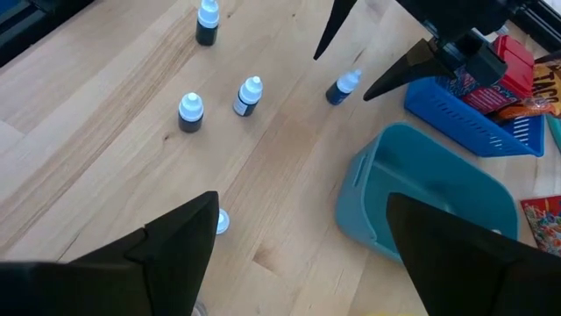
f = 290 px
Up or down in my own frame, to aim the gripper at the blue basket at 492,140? down
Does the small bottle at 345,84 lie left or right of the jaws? right
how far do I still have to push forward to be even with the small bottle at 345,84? around 18.2cm
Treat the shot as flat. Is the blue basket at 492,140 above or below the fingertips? above
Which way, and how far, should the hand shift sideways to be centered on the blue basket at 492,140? right 22.0cm
